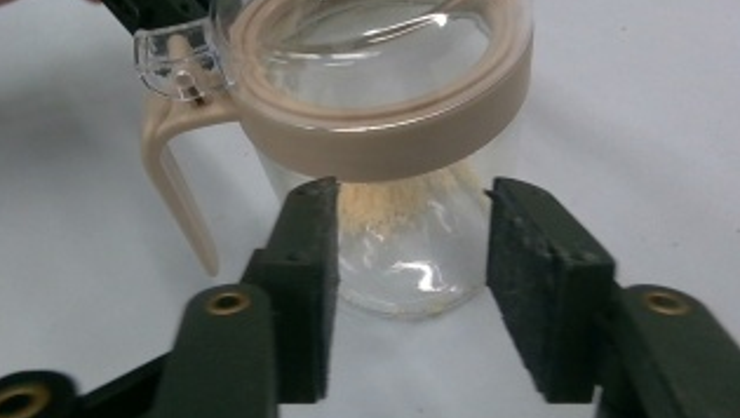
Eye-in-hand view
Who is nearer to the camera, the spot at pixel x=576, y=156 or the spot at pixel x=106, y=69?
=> spot at pixel x=576, y=156
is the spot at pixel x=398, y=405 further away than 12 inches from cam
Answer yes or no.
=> no
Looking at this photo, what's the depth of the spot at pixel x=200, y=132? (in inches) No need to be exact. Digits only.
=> 10
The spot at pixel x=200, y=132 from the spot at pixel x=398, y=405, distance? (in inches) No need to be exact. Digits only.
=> 6
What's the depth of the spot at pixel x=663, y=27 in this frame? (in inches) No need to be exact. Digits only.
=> 10
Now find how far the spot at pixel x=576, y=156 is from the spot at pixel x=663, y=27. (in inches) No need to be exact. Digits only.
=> 4
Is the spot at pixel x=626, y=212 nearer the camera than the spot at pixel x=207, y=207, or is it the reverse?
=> spot at pixel x=626, y=212
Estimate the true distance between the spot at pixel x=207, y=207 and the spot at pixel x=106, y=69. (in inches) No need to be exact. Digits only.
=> 6
